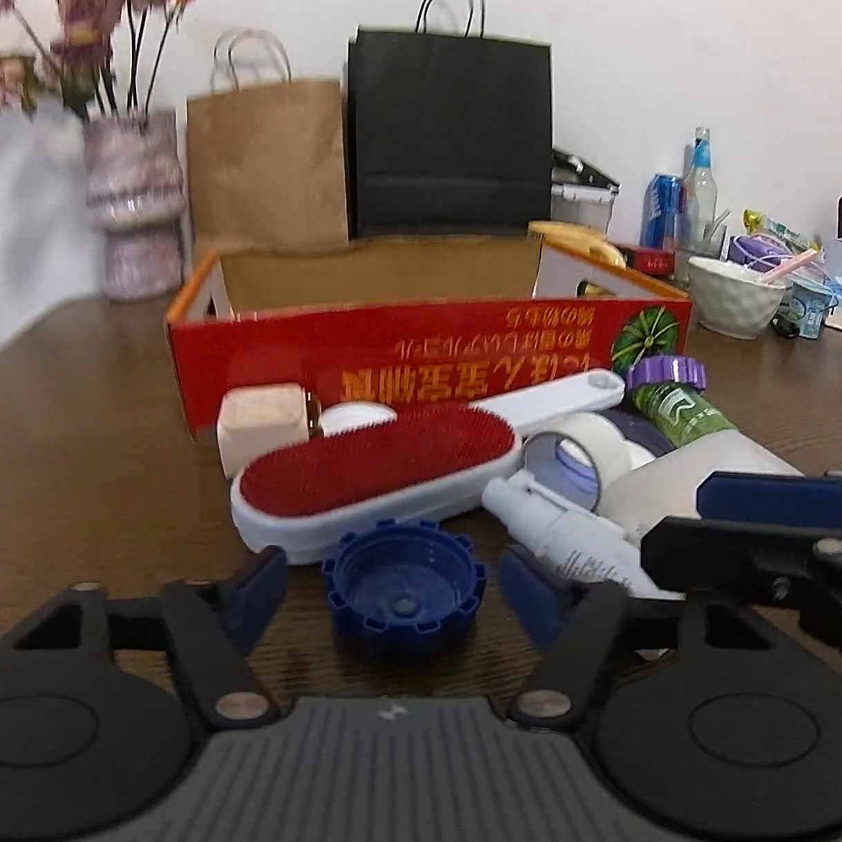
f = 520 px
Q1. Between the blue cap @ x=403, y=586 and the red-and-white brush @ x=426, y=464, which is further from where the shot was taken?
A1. red-and-white brush

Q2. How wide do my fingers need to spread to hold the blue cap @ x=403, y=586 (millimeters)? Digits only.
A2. 50

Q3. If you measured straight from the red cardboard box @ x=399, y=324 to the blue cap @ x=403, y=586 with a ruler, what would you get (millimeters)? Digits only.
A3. 145

